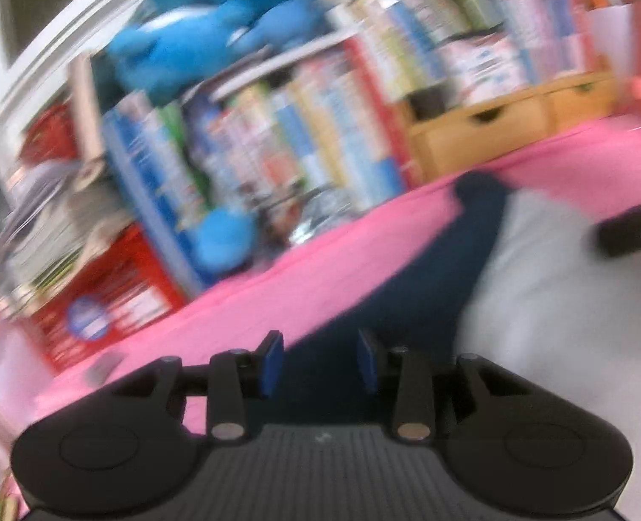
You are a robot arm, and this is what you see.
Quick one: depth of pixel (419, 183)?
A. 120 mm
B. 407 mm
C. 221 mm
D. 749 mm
B. 407 mm
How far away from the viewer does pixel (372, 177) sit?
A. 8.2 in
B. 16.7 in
B. 16.7 in
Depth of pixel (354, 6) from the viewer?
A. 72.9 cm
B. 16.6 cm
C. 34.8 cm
C. 34.8 cm
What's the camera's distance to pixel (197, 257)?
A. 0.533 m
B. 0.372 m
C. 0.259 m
B. 0.372 m
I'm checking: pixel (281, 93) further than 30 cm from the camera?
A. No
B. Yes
B. Yes
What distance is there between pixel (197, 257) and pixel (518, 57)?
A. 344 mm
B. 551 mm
B. 551 mm
